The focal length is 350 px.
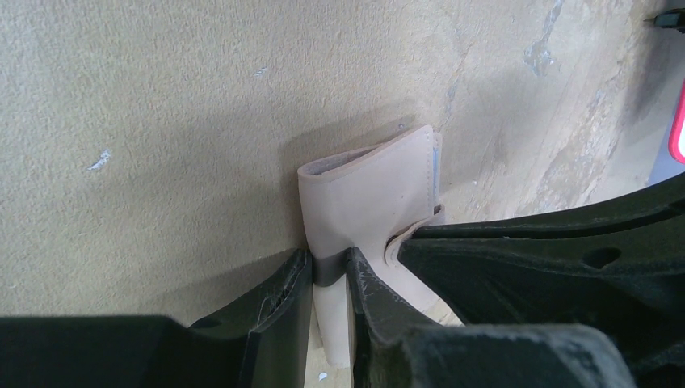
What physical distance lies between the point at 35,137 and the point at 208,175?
0.045 metres

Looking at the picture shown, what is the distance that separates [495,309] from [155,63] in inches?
5.64

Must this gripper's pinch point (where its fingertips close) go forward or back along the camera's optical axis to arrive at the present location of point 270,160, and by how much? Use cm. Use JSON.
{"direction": "back", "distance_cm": 2.0}

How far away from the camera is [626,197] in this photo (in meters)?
0.113

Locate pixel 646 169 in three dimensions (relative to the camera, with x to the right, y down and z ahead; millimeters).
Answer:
(393, -37, 452)

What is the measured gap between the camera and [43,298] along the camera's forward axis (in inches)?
3.93

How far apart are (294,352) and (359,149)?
0.086m

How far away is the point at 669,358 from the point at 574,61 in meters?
0.222

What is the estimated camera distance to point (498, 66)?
0.192 metres

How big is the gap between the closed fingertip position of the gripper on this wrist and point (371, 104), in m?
0.067

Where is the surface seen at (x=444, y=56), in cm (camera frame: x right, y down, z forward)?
(4.6, -6.7, 16.4)

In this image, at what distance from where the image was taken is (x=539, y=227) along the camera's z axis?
0.122 metres

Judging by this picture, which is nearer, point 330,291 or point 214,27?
point 214,27

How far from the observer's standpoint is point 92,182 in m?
0.098

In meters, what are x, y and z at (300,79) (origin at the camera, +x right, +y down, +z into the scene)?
(-0.017, -0.042, 0.125)

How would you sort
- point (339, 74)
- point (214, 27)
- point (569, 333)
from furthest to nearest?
point (339, 74) > point (214, 27) > point (569, 333)

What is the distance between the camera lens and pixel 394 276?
170 millimetres

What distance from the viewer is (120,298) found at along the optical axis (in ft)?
0.369

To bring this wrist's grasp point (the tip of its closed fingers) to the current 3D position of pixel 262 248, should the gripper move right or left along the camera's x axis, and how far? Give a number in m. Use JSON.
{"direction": "left", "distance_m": 0.026}

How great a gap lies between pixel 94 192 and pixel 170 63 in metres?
0.043

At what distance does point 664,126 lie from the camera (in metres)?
0.432

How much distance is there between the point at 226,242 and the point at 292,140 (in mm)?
45

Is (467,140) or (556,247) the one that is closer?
(556,247)

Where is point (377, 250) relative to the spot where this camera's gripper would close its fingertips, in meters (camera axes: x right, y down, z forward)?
(0.021, -0.001, 0.008)

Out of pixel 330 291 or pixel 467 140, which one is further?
pixel 467 140

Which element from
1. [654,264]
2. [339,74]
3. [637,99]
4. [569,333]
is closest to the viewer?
[569,333]

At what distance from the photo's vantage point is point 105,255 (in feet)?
0.347
